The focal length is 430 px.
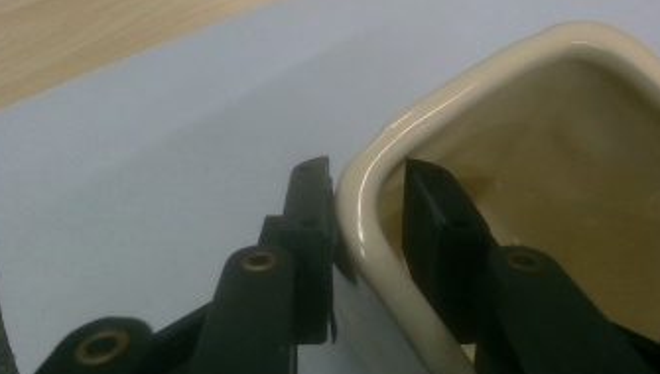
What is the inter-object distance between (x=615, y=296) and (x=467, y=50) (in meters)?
0.151

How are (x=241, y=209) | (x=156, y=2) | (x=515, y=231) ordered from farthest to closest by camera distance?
1. (x=156, y=2)
2. (x=241, y=209)
3. (x=515, y=231)

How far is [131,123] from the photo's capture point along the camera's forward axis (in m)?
0.199

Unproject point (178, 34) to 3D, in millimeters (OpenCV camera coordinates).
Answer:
(-88, -89, 244)

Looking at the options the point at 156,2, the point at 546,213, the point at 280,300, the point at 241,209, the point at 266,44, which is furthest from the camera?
the point at 156,2

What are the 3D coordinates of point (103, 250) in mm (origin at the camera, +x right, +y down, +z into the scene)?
(-95, 27, 179)

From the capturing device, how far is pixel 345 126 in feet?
0.677

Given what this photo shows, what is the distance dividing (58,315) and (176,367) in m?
0.137

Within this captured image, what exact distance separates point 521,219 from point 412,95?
0.091m

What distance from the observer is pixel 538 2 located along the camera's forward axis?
0.793 ft

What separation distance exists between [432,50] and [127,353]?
20.9cm

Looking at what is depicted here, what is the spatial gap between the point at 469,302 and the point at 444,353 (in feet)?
0.046

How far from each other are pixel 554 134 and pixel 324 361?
12.2cm

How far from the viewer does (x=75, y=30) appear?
0.239 meters

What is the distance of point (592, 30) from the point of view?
80 millimetres

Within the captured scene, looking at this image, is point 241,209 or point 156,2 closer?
point 241,209

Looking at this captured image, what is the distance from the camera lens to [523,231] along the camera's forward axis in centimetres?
15.4

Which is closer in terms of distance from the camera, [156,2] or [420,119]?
[420,119]

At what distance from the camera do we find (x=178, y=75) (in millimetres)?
209

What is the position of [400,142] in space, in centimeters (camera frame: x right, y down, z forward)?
(1.3, -0.8, 7.6)

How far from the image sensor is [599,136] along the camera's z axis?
0.091m

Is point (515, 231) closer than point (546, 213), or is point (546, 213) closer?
point (546, 213)

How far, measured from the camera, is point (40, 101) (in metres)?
0.200
